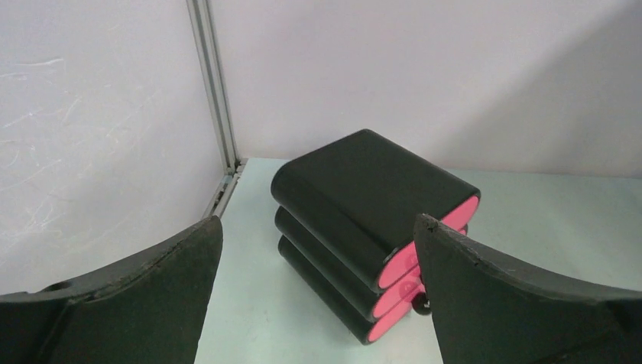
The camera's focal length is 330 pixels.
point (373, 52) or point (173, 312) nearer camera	point (173, 312)
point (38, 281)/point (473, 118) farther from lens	point (473, 118)
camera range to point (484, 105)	651 millimeters
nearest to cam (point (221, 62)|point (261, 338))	point (261, 338)
